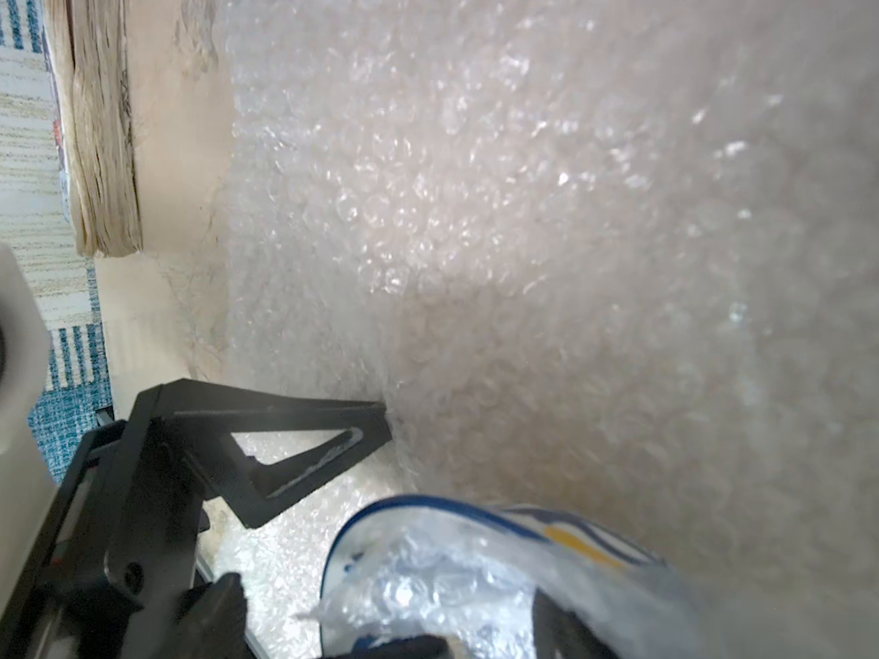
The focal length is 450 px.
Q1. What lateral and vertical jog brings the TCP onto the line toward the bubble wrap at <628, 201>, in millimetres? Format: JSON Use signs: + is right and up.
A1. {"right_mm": 54, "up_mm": 69}

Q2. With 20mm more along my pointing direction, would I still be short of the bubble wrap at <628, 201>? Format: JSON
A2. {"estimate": true}

